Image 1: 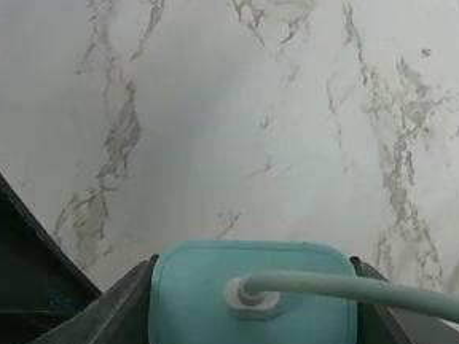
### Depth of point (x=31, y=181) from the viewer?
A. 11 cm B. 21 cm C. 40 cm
B

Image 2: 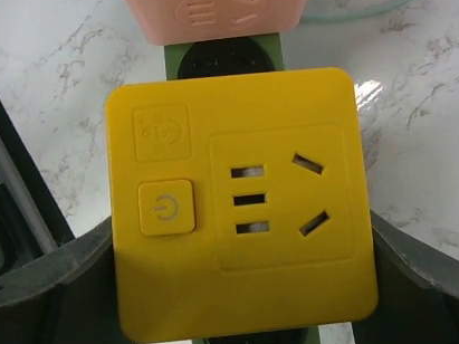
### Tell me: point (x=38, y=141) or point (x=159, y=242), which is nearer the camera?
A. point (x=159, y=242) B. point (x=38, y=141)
A

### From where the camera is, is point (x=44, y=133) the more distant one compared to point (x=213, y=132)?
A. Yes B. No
A

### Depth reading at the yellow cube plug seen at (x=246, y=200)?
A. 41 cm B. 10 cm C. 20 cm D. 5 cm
B

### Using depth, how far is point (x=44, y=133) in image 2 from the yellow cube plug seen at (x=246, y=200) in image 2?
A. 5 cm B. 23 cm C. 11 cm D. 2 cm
B

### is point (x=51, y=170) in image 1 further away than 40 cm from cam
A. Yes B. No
B

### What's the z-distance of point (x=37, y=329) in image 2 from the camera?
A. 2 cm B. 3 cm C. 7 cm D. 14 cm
C

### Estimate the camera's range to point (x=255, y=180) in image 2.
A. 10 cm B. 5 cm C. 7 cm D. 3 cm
A

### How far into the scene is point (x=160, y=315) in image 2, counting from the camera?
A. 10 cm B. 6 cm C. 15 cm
A

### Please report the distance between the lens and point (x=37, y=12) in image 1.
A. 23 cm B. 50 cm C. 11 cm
A

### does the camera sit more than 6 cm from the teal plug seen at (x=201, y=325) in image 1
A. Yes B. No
A

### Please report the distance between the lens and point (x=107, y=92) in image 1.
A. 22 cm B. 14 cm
A

